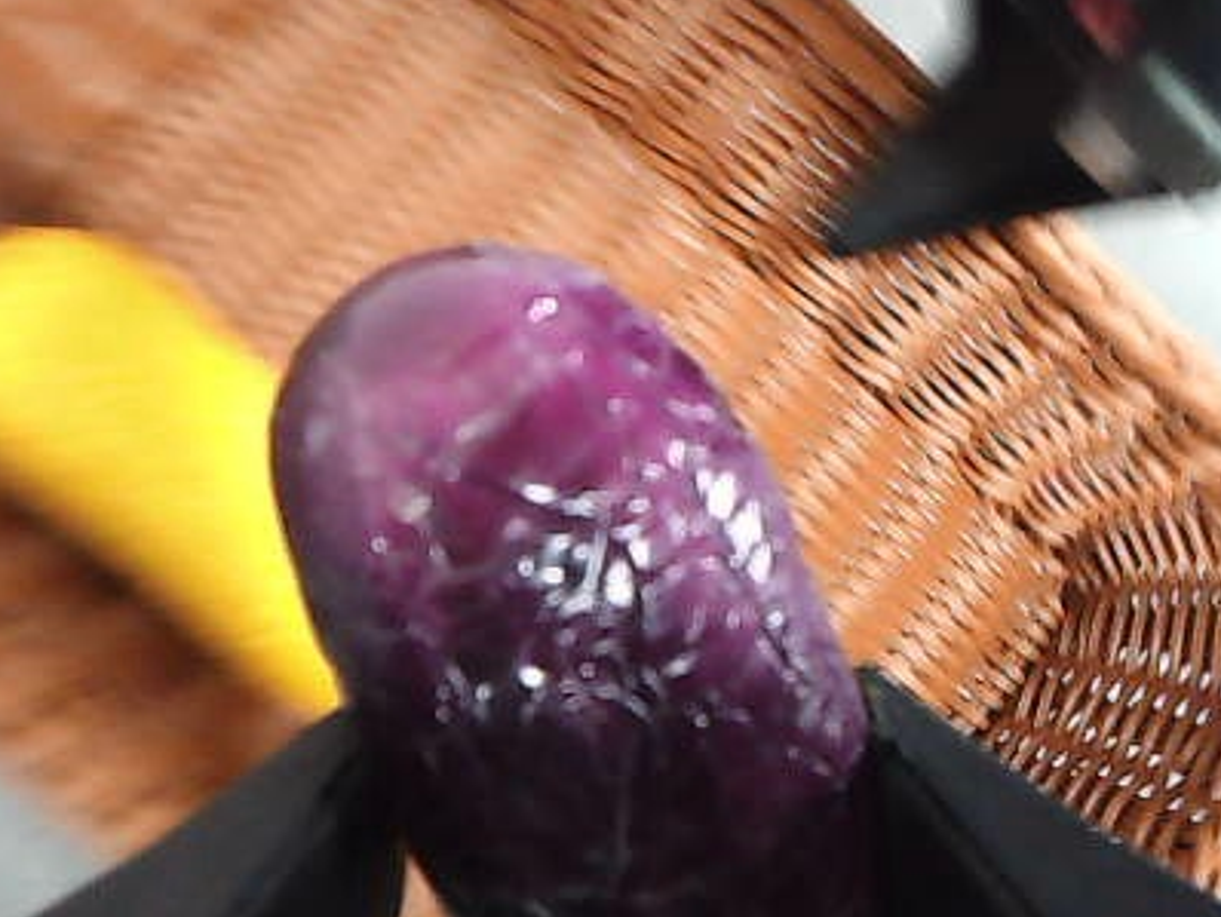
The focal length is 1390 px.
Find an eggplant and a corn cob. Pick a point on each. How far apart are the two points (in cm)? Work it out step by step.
Eggplant: at (581, 713), depth ~ 9.9 cm
Corn cob: at (121, 418), depth ~ 27.3 cm
Difference in the image plane ~ 9.9 cm
Depth difference = 27.3 - 9.9 = 17.4 cm
Straight-line distance = sqrt(difference in the image plane**2 + depth difference**2) = sqrt(9.9**2 + 17.4**2) = 20.0 cm
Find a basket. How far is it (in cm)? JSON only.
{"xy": [550, 157], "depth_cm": 34.5}
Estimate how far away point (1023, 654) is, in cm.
37.0
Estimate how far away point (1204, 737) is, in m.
0.326
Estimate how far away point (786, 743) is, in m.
0.103
